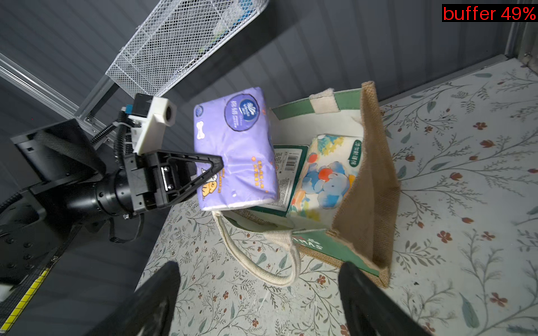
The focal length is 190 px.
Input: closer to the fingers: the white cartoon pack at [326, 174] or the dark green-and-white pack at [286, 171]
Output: Closer one's the white cartoon pack.
